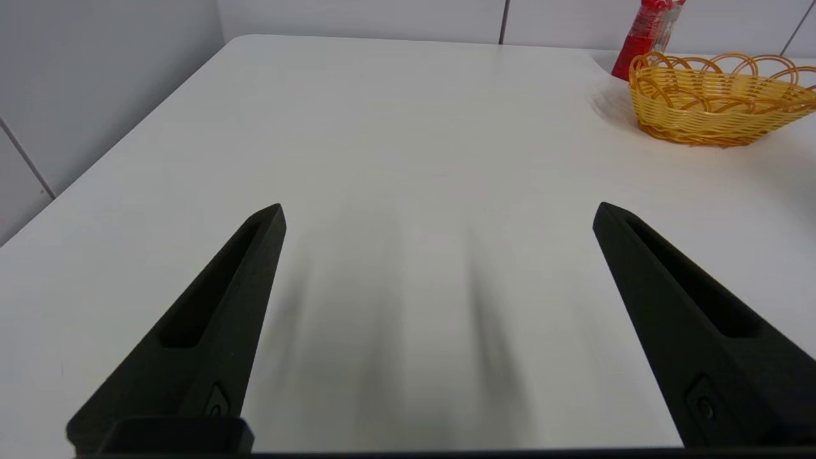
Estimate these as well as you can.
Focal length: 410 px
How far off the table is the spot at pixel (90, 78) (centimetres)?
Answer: 4.5 cm
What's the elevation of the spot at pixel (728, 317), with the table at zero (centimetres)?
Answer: 11.8 cm
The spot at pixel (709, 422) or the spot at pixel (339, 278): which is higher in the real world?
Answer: The spot at pixel (709, 422)
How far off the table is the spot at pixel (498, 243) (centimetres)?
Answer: 0.0 cm
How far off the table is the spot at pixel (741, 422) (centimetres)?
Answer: 11.5 cm
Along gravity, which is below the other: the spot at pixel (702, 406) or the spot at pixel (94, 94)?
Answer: The spot at pixel (94, 94)
